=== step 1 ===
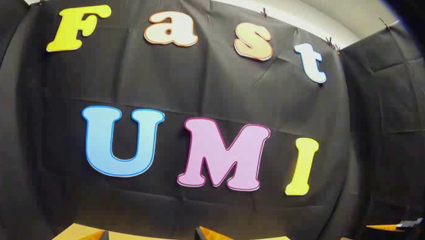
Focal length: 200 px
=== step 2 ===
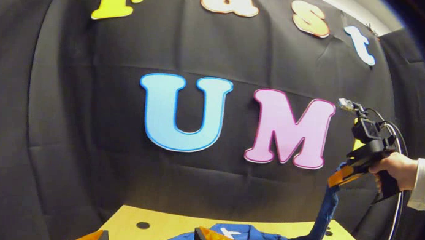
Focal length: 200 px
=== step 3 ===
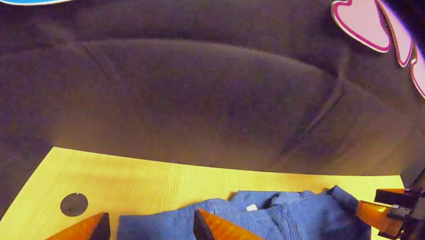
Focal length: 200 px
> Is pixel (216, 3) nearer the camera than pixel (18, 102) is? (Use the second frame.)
No
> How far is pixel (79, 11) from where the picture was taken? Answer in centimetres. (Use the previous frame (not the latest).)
61.6 centimeters
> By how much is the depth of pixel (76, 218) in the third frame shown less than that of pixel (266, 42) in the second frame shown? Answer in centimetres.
49.3 centimeters
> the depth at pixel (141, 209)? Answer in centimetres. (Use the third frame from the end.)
71.4 centimeters
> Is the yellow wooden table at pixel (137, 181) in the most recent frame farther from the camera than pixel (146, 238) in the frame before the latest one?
No
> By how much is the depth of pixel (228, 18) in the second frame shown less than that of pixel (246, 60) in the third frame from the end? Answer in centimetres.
14.0 centimeters
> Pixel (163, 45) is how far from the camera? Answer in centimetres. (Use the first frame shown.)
78.2 centimeters
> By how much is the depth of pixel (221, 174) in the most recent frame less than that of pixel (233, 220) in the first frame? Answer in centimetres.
42.9 centimeters
